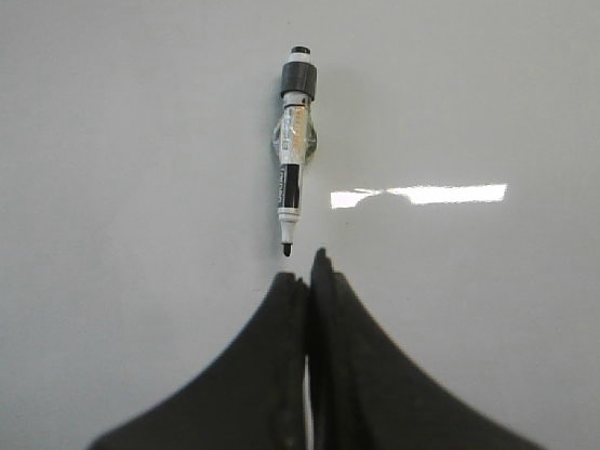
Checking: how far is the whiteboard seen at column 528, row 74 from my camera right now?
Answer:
14.3 inches
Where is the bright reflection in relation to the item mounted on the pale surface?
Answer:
to the right of it
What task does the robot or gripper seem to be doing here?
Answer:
It seems to be reaching toward a marker attached to a whiteboard.
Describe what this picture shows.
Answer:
A black-and-white marker with its tip exposed is attached upright to a glossy pale surface, with a dark gripper in the foreground and a bright reflection to the marker's right.
